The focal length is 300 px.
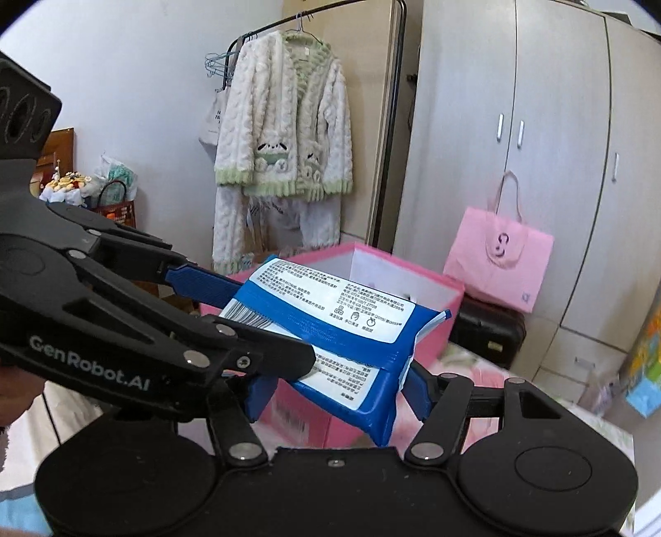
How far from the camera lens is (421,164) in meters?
1.003

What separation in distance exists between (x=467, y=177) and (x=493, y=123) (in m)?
0.219

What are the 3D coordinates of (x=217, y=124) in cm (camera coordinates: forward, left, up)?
(124.4, 56.3, 80.7)

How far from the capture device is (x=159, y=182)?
4.095 feet

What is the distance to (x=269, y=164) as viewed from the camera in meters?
0.977

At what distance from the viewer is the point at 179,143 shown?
1238 millimetres

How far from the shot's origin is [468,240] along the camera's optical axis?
906 mm

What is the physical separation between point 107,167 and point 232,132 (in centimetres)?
65.2

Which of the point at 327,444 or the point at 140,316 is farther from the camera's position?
the point at 327,444

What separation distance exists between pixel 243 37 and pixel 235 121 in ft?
2.152

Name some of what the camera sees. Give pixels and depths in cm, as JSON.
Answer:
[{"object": "fluffy white robe", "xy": [285, 136], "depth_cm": 95.9}, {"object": "pack", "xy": [335, 326], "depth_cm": 14.5}, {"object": "black case", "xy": [490, 331], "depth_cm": 82.9}]

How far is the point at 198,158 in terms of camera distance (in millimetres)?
1353

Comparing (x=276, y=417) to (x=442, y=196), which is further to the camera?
(x=442, y=196)

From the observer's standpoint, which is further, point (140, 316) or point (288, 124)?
point (288, 124)

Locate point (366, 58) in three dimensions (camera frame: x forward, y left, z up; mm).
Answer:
(1035, -133, 1009)

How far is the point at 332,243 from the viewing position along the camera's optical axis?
1.395 meters

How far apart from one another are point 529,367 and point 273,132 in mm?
1274

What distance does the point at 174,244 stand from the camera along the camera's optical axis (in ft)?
4.758
